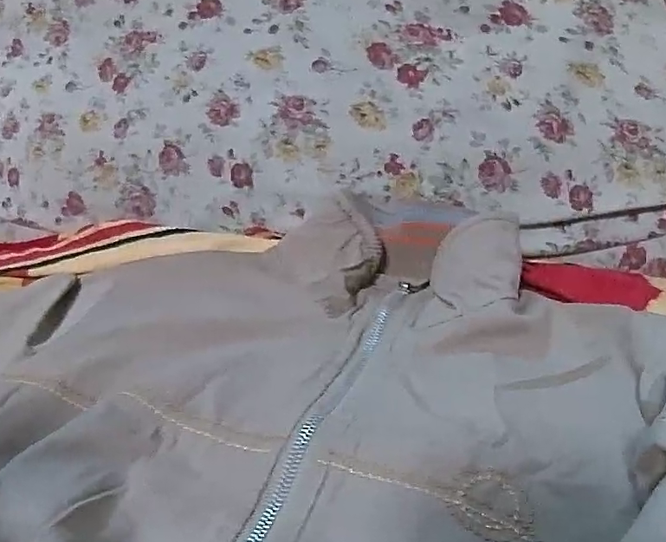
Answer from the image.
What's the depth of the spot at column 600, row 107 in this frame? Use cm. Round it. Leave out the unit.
37
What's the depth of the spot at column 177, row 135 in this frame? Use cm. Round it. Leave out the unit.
44
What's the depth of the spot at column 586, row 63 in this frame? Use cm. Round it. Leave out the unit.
37
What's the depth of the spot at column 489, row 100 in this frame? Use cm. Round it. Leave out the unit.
39
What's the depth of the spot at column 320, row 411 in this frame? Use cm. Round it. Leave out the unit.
25
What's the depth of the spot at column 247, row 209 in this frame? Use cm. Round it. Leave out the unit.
43
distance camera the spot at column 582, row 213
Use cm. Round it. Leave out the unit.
37
